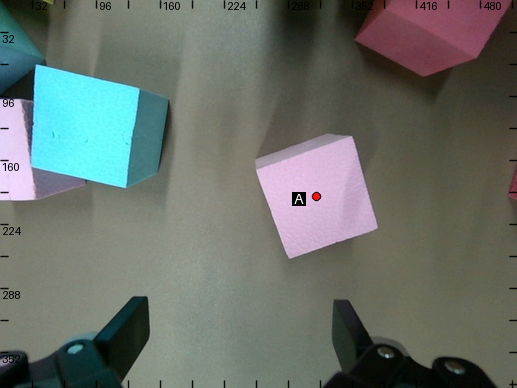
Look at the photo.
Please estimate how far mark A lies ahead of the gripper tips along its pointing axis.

0.028 m

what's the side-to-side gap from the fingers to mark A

Right by 0.044 m

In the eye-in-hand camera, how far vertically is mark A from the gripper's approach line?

Up by 0.060 m

